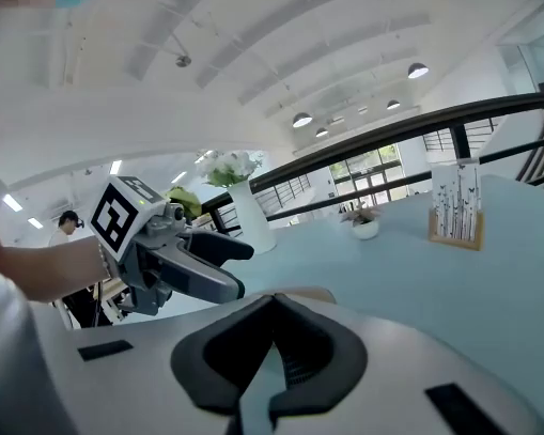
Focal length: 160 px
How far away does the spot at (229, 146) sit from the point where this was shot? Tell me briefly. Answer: Relative to the camera, the spot at (229, 146) sits at a depth of 385.7 centimeters.
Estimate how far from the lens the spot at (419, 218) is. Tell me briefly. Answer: The spot at (419, 218) has a depth from the camera of 31.3 centimeters.
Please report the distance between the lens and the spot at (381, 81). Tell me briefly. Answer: The depth of the spot at (381, 81) is 361.2 centimeters.
